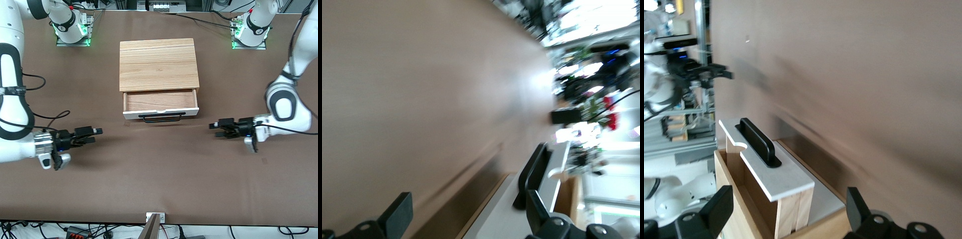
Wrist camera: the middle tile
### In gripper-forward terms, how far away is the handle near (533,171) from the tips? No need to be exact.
About 23 cm, forward only.

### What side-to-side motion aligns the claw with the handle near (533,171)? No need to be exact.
It's 11 cm right.

